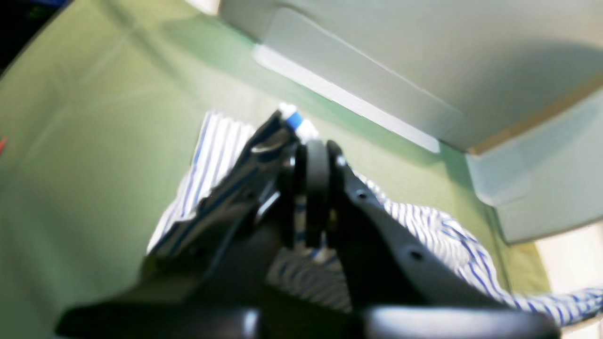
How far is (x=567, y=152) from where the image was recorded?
1.892 feet

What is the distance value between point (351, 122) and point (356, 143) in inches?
2.27

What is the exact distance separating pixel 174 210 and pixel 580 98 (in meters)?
0.862

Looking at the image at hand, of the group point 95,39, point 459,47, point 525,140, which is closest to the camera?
point 95,39

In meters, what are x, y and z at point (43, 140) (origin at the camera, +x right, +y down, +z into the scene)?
(-0.319, -0.039, 0.305)

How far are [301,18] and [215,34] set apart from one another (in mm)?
180

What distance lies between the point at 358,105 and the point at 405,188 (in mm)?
226

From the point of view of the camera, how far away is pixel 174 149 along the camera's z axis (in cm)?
37.1

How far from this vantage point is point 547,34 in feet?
1.566

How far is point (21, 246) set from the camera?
255mm

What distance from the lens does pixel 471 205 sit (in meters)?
0.628

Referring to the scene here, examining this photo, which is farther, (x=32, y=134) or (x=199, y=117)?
(x=199, y=117)

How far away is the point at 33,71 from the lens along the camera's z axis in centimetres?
33.5

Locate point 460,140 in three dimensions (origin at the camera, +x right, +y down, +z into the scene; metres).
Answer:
(0.432, -0.090, 0.713)

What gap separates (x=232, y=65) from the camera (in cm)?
50.1

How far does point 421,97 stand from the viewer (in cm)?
61.7

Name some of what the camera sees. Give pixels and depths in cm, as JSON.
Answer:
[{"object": "bin", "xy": [377, 71], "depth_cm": 57.6}, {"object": "t-shirt", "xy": [424, 221], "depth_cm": 50.6}, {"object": "green table cloth", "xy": [93, 141], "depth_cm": 32.9}]

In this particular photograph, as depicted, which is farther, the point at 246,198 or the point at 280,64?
the point at 280,64
